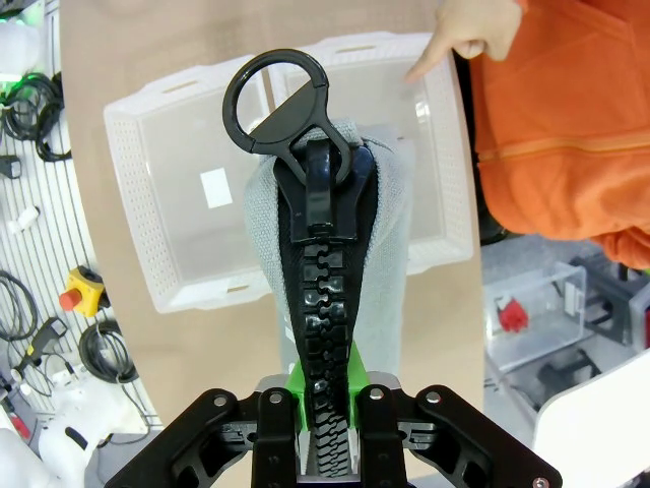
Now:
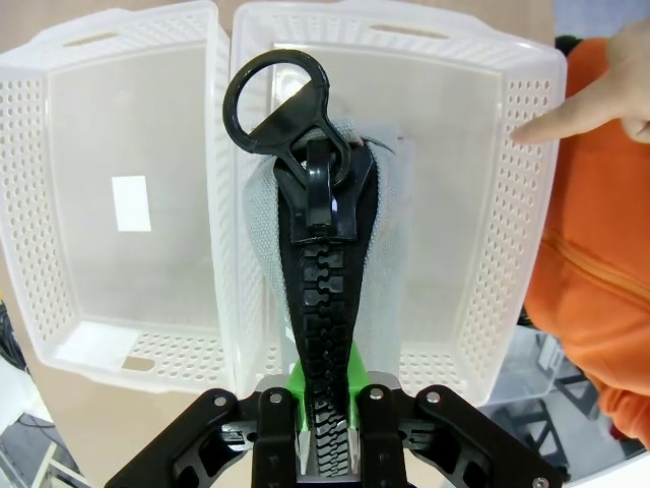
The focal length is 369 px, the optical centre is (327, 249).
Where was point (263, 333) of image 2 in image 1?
hidden
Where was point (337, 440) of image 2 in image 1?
moved
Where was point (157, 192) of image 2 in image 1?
[233, 175]
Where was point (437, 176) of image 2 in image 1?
[398, 126]
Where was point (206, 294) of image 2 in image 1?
hidden
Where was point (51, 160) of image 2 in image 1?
[151, 173]
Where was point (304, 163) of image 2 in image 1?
moved
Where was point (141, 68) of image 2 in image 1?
[209, 103]
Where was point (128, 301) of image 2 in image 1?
[220, 258]
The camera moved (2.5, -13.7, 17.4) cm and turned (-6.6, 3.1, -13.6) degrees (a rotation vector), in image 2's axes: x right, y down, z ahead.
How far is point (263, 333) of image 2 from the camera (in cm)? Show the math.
Same point in image 1: hidden, so can't triangulate
Estimated depth ≈ 32.8 cm
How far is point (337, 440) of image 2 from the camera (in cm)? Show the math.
Same point in image 1: it moved, so can't triangulate
Estimated depth ≈ 11.8 cm
